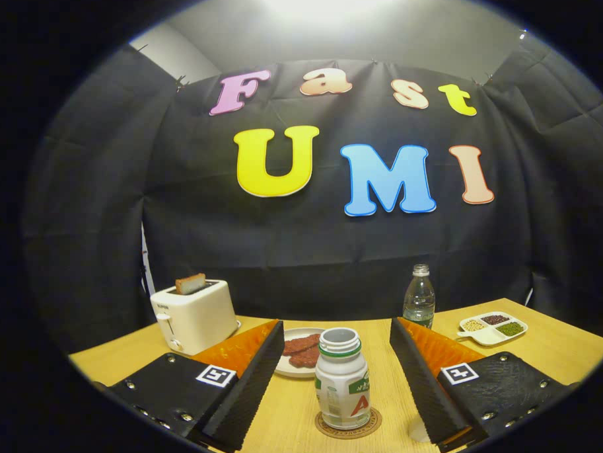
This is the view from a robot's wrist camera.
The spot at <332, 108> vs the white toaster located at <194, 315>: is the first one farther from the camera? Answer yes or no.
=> yes
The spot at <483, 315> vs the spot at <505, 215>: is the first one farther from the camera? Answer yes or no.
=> no
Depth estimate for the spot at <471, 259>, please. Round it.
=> 66 cm
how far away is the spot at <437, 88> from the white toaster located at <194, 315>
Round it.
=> 141 cm
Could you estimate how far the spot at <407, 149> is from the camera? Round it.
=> 73 cm
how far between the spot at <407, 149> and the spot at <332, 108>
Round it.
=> 37 cm
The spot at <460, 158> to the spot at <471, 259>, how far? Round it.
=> 50 cm
